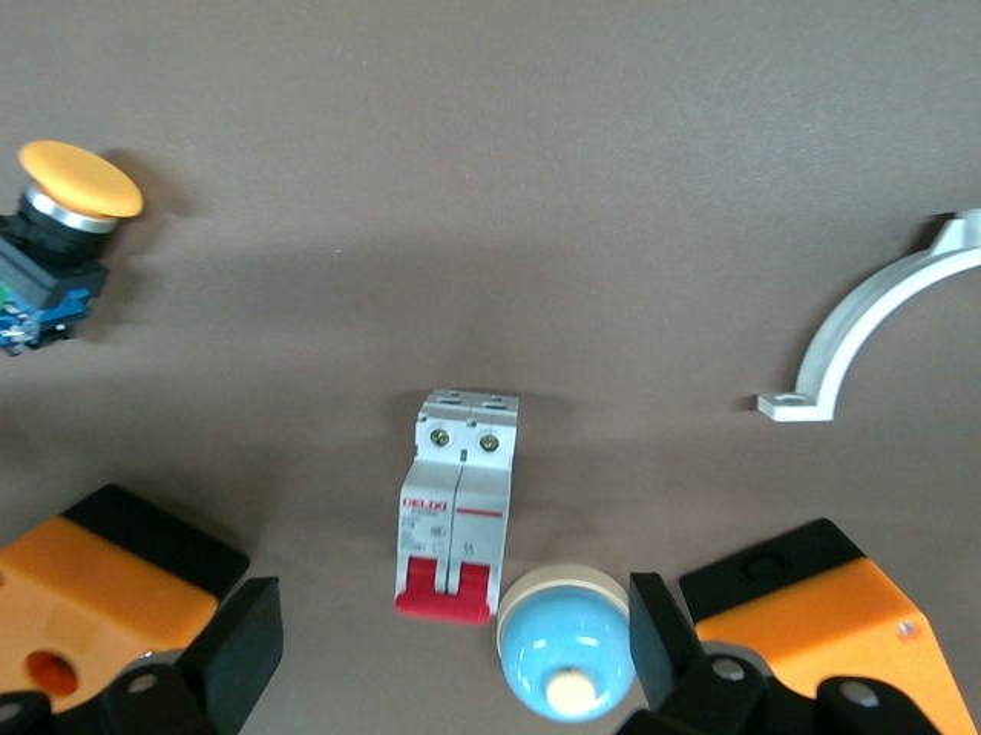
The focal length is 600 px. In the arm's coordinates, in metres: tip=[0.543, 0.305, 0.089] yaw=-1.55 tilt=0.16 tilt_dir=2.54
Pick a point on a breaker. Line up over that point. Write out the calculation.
Breaker: at (454, 504)
Going straight down, the gripper lands at: (469, 528)
Error right in the picture ≈ -0.005 m
Error up in the picture ≈ 0.008 m
Picture right, in the arm's axes = (cos(yaw), sin(yaw)) = (cos(-1.55), sin(-1.55)) = (0.021, -1.000)
Picture up, in the arm's axes = (-sin(yaw), cos(yaw)) = (1.000, 0.021)
Move = error right * picture right + error up * picture up = -0.005 * (0.021, -1.000) + 0.008 * (1.000, 0.021) = (0.008, 0.005) m
Goal = tip + move = (0.543, 0.305) + (0.008, 0.005) = (0.551, 0.310) m
Length of the move = sqrt(0.008^2 + 0.005^2) = 0.009 m
Lined up before moving (within 0.02 m)? 0.009 < 0.02, so yes
